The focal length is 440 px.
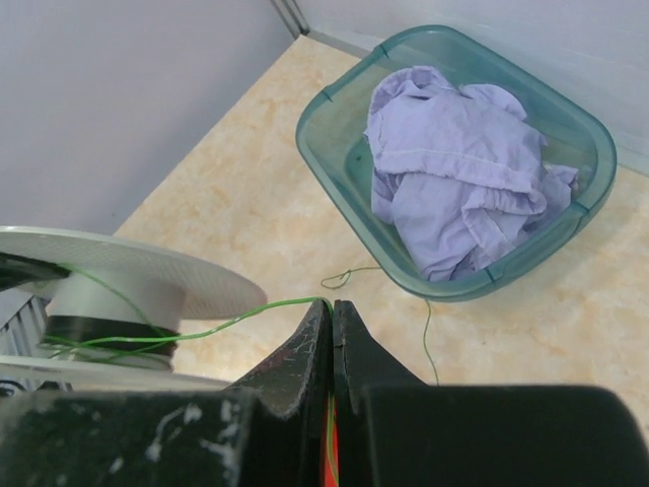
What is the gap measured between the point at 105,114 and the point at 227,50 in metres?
0.248

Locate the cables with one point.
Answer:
[251, 315]

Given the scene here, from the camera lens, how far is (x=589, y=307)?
0.410m

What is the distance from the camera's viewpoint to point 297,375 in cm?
8.1

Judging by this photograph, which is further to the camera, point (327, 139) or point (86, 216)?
point (86, 216)

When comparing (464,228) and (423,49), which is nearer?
(464,228)

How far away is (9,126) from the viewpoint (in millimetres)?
699

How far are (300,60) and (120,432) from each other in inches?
33.54

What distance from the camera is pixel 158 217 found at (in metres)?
0.787

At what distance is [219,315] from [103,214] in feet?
2.104

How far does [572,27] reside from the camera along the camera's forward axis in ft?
1.385

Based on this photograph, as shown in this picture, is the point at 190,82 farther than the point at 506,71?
Yes

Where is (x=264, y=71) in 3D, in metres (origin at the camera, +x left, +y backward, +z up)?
(0.121, -0.894, 0.347)

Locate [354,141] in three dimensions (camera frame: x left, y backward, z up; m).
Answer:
(-0.045, -0.647, 0.150)

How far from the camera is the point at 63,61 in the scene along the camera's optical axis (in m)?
0.696

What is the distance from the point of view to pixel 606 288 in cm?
41.0

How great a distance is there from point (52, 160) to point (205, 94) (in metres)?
0.289

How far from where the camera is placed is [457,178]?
0.446 meters
